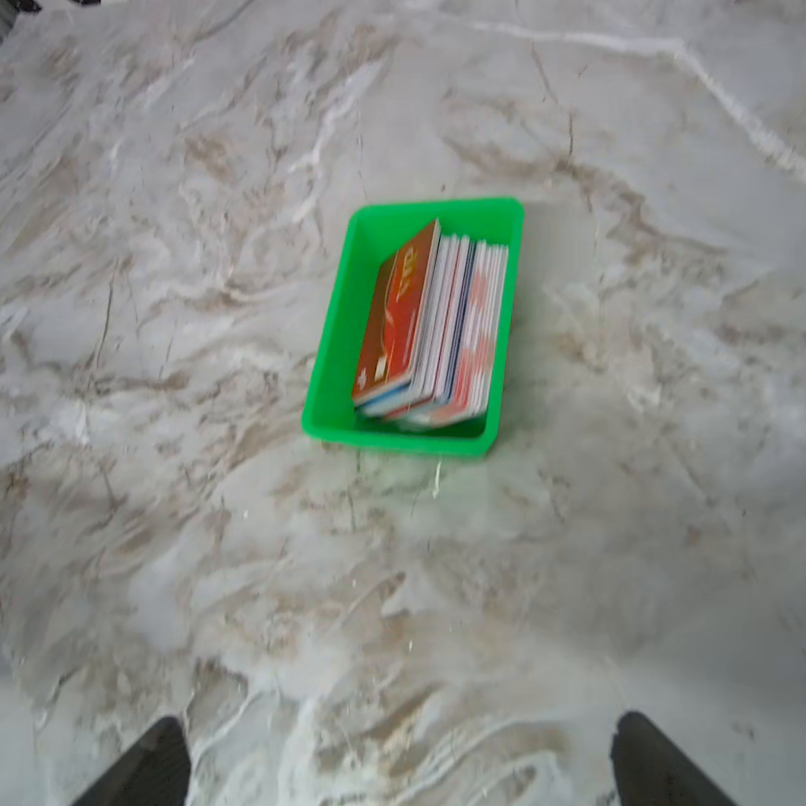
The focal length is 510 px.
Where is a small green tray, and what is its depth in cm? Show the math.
Position in the image: (491, 219)
Endpoints: (328, 309), (509, 331)
Size in pixels = √((509 − 328)² + (331 − 309)²) = 182 px
Actual size ≈ 9.5 cm
Depth = focal length × actual size / size in pixels = 510 × 9.5 / 182 = 26.6 cm
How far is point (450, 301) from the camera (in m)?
0.253
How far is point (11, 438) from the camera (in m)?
0.361
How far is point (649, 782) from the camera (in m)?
0.083
